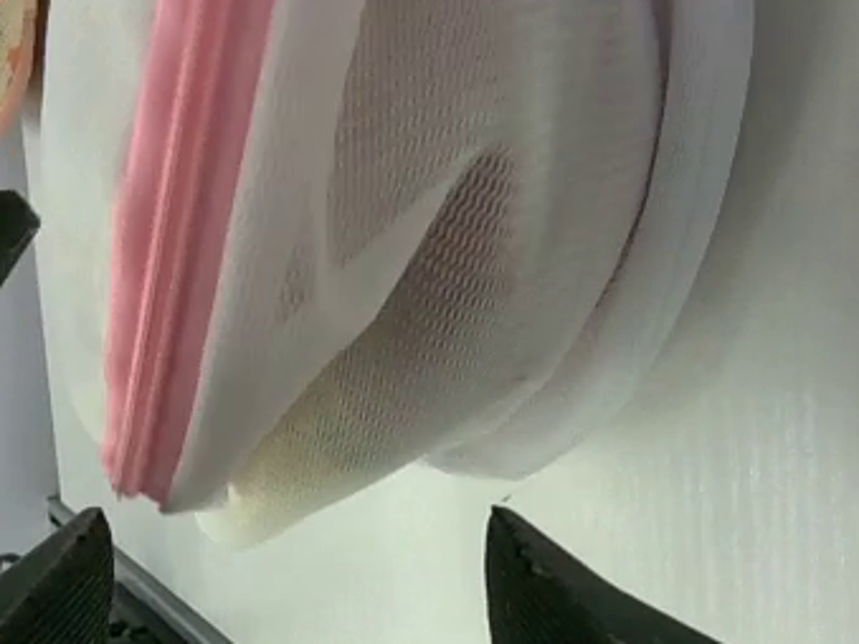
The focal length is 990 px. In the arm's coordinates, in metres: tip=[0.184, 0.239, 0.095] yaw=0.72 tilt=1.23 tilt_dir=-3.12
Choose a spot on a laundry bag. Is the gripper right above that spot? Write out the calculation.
Laundry bag: pixel (383, 135)
Going straight down, the gripper lands at: (712, 460)
Gap right in the picture ≈ 0.008 m (measured parallel to the ground, though from here the point appears left of the landing spot)
Gap up in the picture ≈ 0.057 m
Picture right, in the arm's axes = (cos(yaw), sin(yaw)) = (cos(0.72), sin(0.72)) = (0.752, 0.659)
Picture up, in the arm's axes = (-sin(yaw), cos(yaw)) = (-0.659, 0.752)
Move = gap right × picture right + gap up × picture up = 0.008 × (0.752, 0.659) + 0.057 × (-0.659, 0.752) = (-0.032, 0.048) m
Goal = tip + move = (0.184, 0.239) + (-0.032, 0.048) = (0.152, 0.287) m
Length of the move = √((-0.032)² + 0.048²) = 0.058 m
Lined up (within 0.02 m)? 0.058 ≥ 0.02, so no
